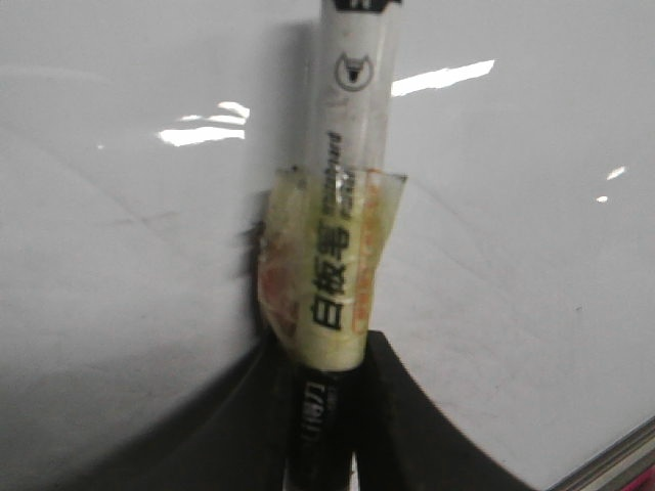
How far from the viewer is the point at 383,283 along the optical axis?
13.2cm

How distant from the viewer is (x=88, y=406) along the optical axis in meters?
0.105

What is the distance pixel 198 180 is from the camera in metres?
0.103

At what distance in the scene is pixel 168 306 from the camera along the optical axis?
0.107 m

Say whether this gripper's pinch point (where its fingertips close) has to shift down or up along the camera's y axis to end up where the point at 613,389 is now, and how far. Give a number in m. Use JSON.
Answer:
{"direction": "down", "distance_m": 0.028}

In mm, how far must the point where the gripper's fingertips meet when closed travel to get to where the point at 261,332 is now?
17

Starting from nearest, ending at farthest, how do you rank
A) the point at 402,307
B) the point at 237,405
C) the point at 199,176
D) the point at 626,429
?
1. the point at 237,405
2. the point at 199,176
3. the point at 402,307
4. the point at 626,429

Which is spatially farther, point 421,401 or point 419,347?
point 419,347

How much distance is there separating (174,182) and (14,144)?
2.7 cm

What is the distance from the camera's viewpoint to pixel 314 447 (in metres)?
0.094

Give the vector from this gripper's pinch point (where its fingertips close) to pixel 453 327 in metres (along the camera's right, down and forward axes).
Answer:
(0.037, -0.003, 0.031)

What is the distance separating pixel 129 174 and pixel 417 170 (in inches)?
2.69

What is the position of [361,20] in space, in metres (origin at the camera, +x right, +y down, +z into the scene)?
(0.005, -0.032, 0.080)

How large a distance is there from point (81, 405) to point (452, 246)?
0.097 m

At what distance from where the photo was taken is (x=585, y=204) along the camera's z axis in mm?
158

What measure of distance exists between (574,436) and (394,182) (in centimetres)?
14.7

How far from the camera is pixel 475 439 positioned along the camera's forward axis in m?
0.163

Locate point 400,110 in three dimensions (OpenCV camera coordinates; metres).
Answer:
(0.018, -0.028, 0.122)

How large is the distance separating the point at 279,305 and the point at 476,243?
69mm

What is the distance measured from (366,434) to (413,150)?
0.068 m

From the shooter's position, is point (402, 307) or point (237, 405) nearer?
point (237, 405)

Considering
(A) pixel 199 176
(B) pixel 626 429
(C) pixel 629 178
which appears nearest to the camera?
(A) pixel 199 176

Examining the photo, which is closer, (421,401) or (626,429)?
(421,401)

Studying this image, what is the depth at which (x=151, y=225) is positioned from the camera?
102 mm

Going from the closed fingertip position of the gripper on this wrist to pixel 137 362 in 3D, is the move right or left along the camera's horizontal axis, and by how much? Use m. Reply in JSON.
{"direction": "left", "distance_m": 0.040}

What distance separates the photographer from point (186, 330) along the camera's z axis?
0.110 metres

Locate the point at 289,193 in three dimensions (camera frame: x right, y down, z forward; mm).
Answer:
(-7, -6, 96)
